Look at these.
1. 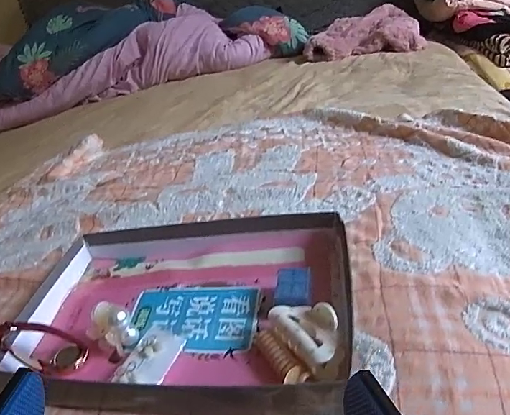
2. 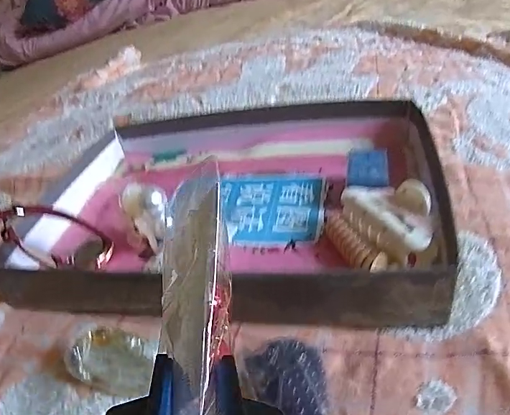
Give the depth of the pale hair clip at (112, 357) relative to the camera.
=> 21.2 centimetres
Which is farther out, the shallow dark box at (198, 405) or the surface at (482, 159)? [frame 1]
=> the surface at (482, 159)
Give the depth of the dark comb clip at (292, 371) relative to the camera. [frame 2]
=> 18.6 centimetres
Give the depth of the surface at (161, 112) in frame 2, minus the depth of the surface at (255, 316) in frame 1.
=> 16.5 centimetres
